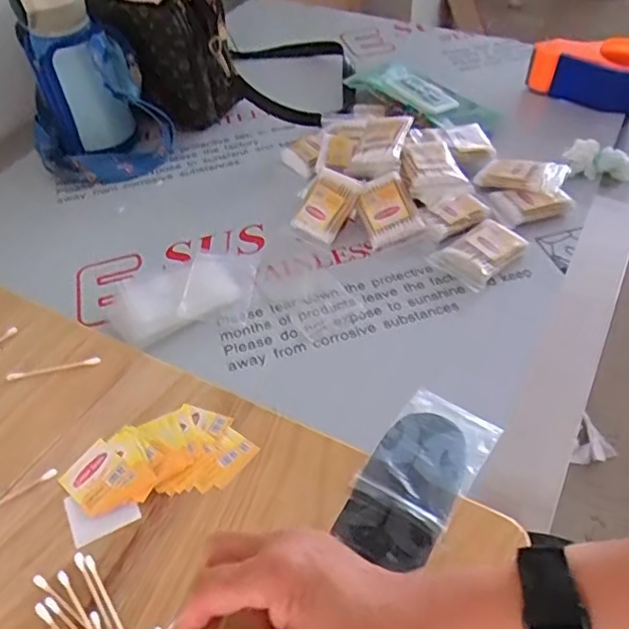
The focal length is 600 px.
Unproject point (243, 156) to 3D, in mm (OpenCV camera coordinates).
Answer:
(-91, -204, 769)

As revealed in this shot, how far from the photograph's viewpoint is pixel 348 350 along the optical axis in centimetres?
56.5

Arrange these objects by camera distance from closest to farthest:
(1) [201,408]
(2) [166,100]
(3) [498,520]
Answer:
(3) [498,520] → (1) [201,408] → (2) [166,100]

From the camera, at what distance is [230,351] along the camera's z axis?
55.8 cm

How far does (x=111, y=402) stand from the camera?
1.495 ft

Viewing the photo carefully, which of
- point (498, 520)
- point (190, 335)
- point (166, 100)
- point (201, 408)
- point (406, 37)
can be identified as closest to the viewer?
point (498, 520)

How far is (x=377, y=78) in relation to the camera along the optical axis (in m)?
0.810

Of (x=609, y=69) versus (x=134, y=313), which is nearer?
(x=134, y=313)

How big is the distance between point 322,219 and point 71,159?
350 mm

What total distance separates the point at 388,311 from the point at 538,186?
233 mm

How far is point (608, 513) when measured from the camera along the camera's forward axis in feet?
2.978

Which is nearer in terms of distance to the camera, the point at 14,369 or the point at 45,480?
the point at 45,480

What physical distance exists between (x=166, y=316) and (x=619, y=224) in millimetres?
513

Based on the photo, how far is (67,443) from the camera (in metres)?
0.432

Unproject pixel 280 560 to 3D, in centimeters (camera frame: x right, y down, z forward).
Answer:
(-1.6, 12.0, 29.3)

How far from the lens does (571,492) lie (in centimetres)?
93.1

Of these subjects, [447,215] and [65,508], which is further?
[447,215]

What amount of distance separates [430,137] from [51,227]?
0.468 m

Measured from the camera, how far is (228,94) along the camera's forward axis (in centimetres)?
80.4

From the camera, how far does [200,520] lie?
1.273 feet

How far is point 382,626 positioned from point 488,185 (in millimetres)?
518

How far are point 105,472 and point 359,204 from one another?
388 mm

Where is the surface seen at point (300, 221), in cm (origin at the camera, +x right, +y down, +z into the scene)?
(-1.5, -10.1, 64.9)
